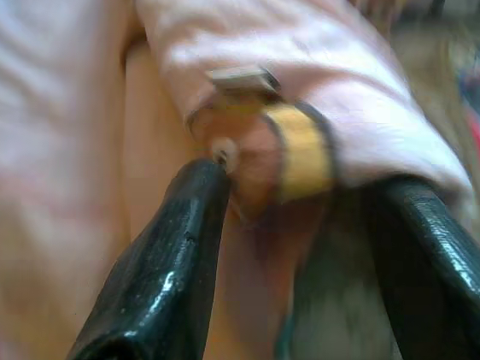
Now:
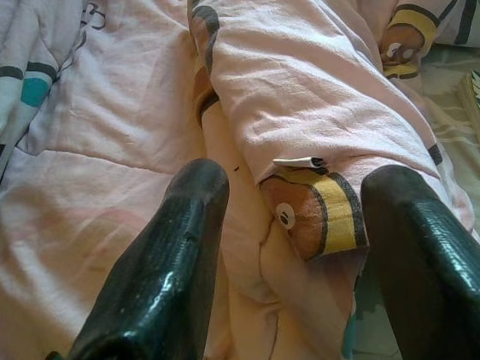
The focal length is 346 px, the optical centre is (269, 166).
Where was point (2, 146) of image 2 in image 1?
out of view
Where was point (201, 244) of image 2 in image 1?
on the gripper
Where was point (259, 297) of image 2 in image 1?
hidden
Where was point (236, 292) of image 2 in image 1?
hidden
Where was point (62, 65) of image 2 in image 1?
out of view
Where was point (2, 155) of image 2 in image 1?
out of view
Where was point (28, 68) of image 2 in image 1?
out of view
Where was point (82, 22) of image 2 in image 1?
out of view
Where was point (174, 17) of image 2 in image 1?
out of view
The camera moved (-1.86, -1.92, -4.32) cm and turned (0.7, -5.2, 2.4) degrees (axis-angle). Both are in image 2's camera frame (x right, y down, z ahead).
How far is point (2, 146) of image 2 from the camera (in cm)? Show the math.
In image 1: out of view, so can't triangulate
Depth by eye ≈ 24.8 cm
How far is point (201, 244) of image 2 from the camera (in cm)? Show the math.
In image 1: it moves with the camera, so can't triangulate
Depth by eye ≈ 6.8 cm
